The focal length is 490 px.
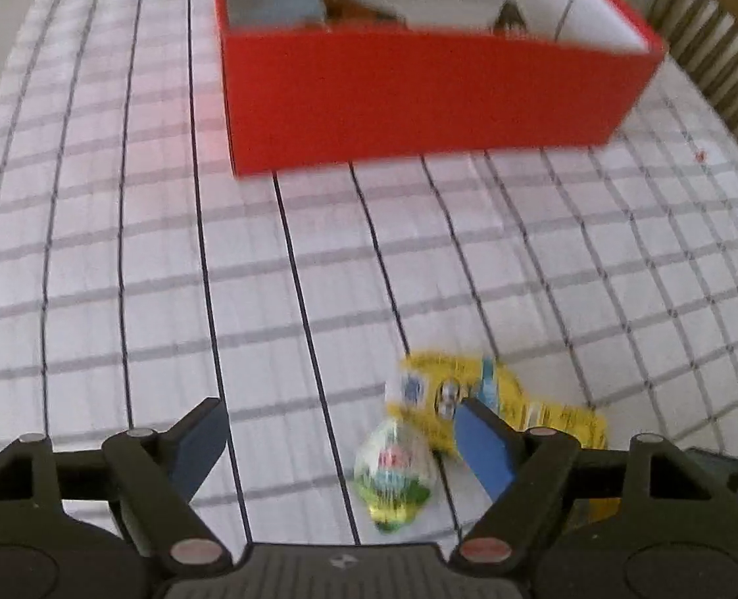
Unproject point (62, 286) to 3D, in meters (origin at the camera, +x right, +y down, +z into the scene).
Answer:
(-0.162, -0.006, 0.226)

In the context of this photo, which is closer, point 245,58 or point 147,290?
point 245,58

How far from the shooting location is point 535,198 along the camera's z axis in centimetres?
29.8

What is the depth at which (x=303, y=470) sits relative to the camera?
0.685 ft

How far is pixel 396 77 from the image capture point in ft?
0.73

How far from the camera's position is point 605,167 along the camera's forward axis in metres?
0.32

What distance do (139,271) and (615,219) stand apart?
298 millimetres

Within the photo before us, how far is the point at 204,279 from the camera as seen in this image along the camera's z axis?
24.1 centimetres

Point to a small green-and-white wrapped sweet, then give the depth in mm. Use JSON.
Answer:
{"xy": [394, 476], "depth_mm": 199}

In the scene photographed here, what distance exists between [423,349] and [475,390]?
1.33 inches

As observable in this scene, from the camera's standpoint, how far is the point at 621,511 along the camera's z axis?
66 mm

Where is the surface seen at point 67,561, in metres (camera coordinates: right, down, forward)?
(-0.040, 0.036, 0.050)

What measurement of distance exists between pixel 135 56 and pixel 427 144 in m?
0.23

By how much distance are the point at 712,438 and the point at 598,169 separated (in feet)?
0.66

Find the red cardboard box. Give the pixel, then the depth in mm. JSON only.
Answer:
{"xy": [427, 101], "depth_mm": 245}

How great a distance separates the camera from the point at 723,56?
0.78 m

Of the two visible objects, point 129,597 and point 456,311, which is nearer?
point 129,597

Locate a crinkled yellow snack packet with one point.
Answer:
(486, 397)

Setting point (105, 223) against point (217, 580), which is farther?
point (105, 223)

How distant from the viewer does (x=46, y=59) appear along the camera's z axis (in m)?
0.30
